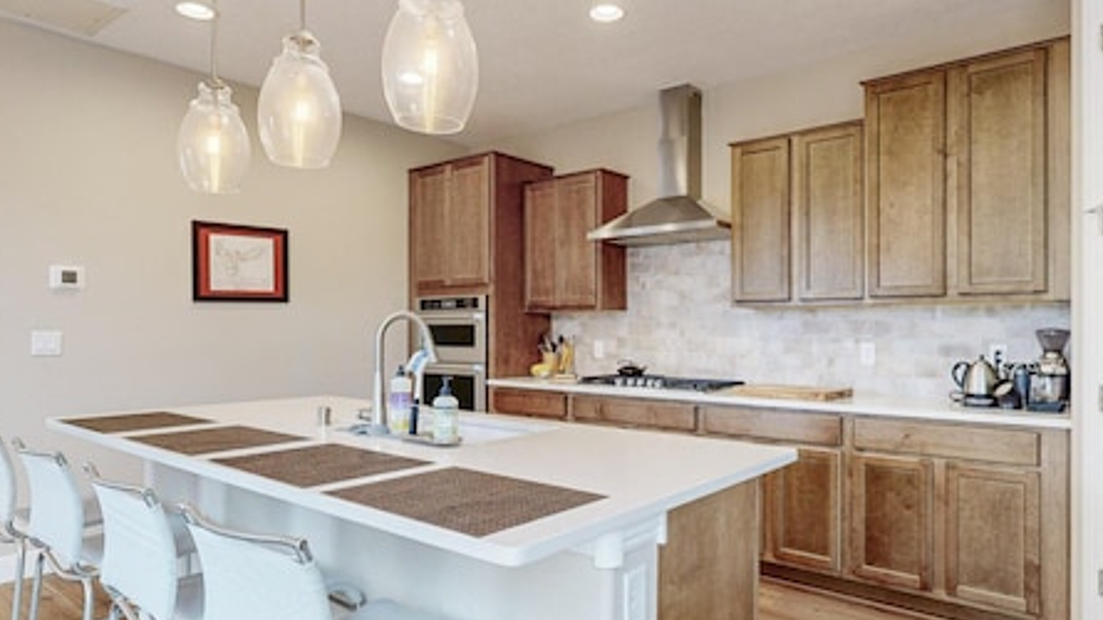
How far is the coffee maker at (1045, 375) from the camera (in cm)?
291.8
